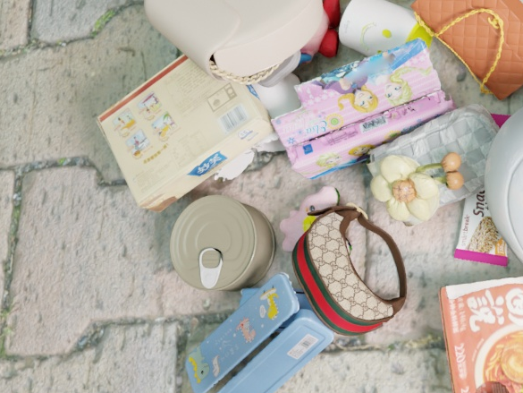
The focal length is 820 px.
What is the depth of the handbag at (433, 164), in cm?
102.6
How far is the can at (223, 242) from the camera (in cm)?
112.7
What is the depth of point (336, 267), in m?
1.015
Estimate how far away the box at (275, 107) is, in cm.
115.4
